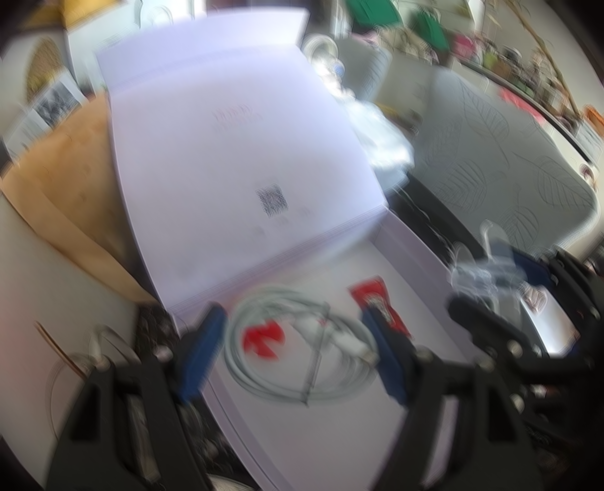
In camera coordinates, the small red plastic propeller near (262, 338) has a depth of 178mm.
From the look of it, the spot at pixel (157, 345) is 185mm from the camera.
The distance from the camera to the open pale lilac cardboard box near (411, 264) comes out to 217mm.
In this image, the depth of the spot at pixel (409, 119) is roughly 1688mm.
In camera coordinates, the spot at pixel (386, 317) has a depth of 201mm.
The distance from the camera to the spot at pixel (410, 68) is 1419mm.
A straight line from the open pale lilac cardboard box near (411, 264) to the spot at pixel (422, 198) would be 165mm long.
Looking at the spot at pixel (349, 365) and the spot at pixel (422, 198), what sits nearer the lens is the spot at pixel (349, 365).
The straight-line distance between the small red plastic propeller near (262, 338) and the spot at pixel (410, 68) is 2304mm.
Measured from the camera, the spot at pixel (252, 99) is 183mm away.
